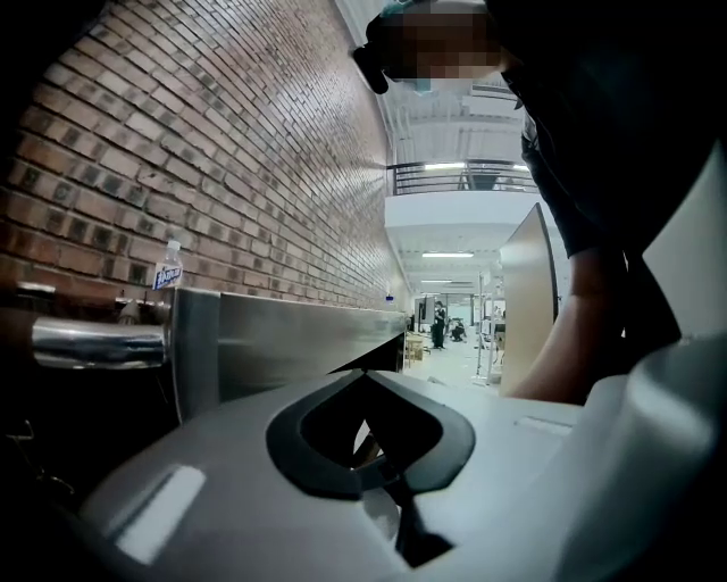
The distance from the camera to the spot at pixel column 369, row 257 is 2.0 meters.
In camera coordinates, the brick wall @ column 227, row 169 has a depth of 0.4 meters.
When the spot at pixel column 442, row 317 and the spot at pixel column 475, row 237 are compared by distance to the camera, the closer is the spot at pixel column 475, row 237.
